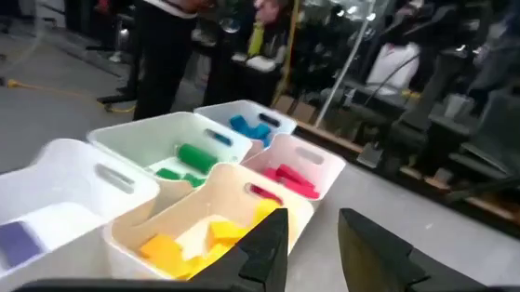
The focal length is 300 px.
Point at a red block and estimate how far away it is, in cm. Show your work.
Pixel: (286, 172)
Endpoints: (278, 168), (313, 186)
Apparent size = √((313 - 278)² + (186 - 168)²) = 39 px
True size ≈ 7.2 cm
Distance from the camera = focal length × true size / apparent size = 300 × 7.2 / 39 = 55.4 cm
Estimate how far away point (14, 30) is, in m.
3.595
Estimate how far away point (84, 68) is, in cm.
332.3
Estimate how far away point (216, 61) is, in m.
1.979
